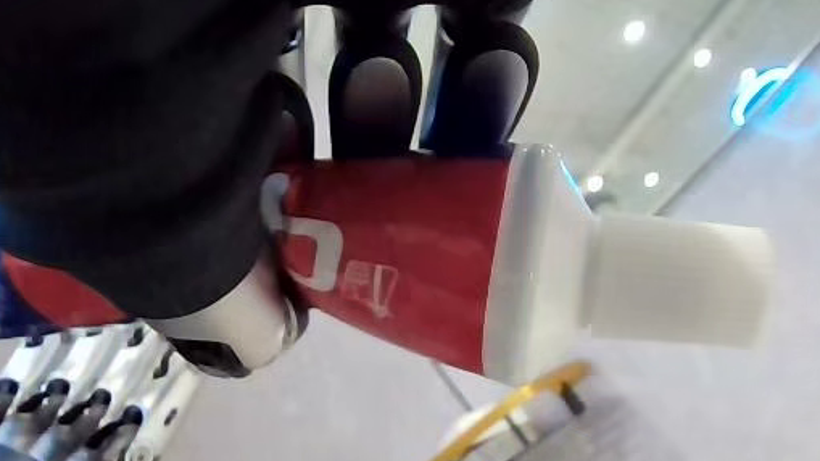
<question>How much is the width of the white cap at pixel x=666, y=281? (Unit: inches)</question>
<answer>It measures about 0.8 in.</answer>
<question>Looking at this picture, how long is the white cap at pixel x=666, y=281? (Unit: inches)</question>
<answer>I'd say 1.2 in.</answer>
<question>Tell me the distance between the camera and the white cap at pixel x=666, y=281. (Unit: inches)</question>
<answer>About 3.2 in from the camera.</answer>
